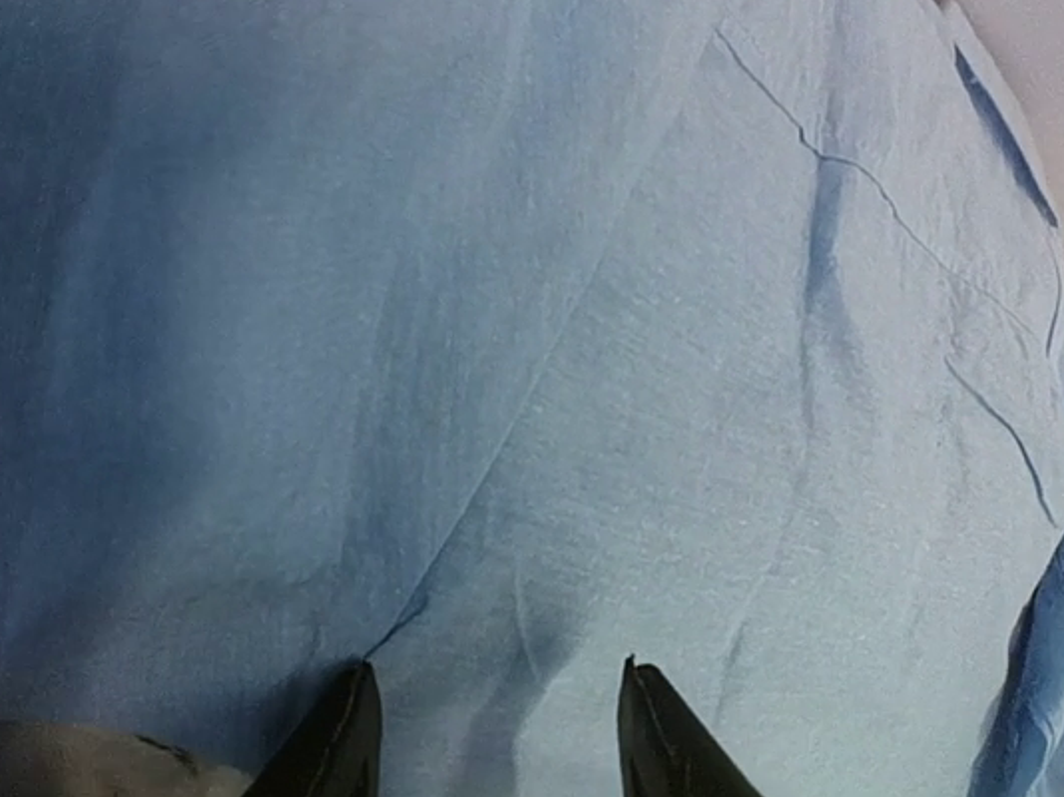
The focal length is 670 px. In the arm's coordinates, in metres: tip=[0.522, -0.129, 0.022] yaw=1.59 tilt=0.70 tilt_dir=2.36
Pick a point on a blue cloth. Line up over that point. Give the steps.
Blue cloth: at (501, 357)
Where the gripper would land: (456, 667)
Gap right in the picture ≈ 0.010 m
Gap up in the picture ≈ 0.053 m
Picture right, in the arm's axes = (cos(yaw), sin(yaw)) = (cos(1.59), sin(1.59)) = (-0.019, 1.000)
Picture up, in the arm's axes = (-sin(yaw), cos(yaw)) = (-1.000, -0.019)
Move = gap right * picture right + gap up * picture up = 0.010 * (-0.019, 1.000) + 0.053 * (-1.000, -0.019) = (-0.053, 0.009) m
Goal = tip + move = (0.522, -0.129) + (-0.053, 0.009) = (0.469, -0.120) m
Distance to move = sqrt((-0.053)^2 + 0.009^2) = 0.054 m
Lined up before the move (within 0.02 m)? 0.054 >= 0.02, so no
